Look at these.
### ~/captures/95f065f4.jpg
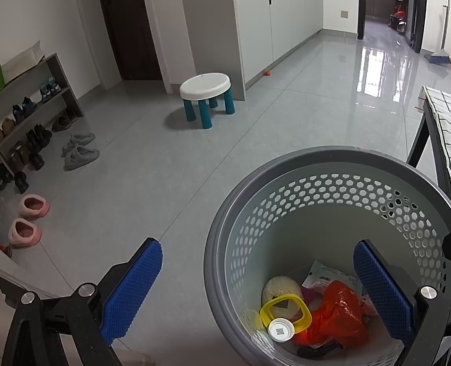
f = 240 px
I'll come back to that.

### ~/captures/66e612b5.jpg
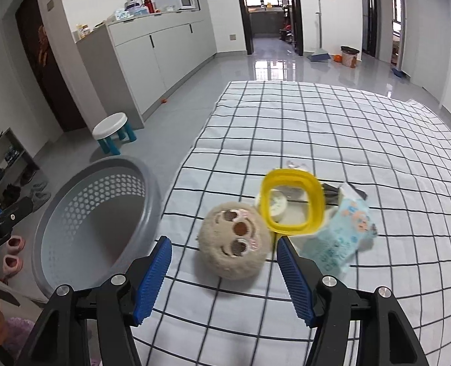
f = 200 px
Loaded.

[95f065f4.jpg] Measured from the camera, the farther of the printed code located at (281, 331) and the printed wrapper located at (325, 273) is the printed wrapper.
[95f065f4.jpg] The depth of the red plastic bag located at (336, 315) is ten inches.
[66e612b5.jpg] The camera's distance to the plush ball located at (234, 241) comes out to seven inches.
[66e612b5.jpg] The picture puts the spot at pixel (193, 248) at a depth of eight inches.
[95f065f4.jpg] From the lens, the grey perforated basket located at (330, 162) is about eleven inches away.
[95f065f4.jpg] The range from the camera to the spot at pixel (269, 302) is thirteen inches.
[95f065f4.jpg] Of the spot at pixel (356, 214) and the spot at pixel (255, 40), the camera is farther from the spot at pixel (255, 40).
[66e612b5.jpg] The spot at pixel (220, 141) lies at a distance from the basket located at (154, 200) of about six inches.
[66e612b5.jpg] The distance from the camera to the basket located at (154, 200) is nine inches.
